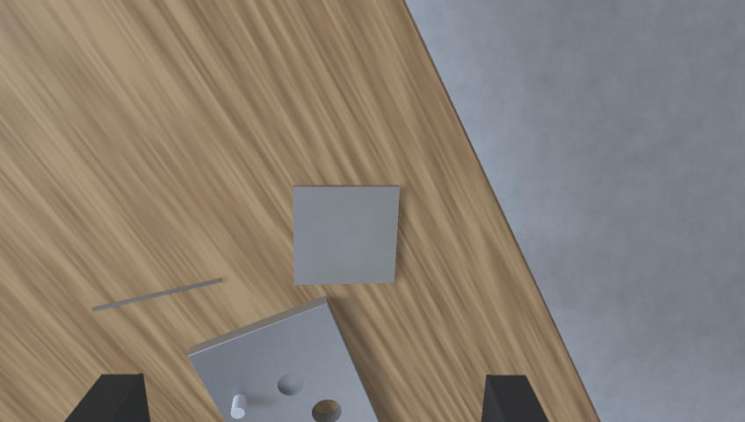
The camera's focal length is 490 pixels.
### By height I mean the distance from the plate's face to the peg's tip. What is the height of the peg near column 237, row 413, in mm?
13

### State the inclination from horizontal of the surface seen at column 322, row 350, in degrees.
0

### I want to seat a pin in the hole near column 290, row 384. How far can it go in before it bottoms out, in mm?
4

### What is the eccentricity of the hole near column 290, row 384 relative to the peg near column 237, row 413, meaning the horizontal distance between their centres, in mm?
35

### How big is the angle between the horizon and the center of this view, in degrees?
70

